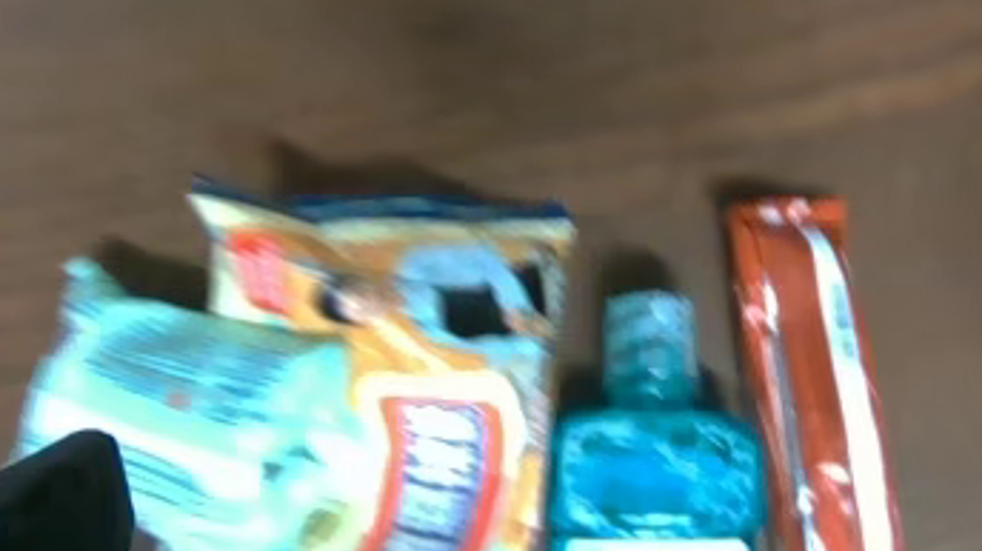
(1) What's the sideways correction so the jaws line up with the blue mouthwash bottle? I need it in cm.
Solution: right: 3.0
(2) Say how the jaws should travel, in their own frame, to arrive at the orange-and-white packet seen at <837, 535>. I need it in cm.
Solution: right: 9.2; down: 17.6; forward: 15.2
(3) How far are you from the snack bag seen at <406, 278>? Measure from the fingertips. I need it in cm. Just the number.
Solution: 20.9
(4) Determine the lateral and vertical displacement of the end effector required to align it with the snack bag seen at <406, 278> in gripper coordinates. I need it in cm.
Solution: left: 5.0; down: 9.3
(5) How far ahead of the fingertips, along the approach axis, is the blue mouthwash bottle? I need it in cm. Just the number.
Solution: 15.8
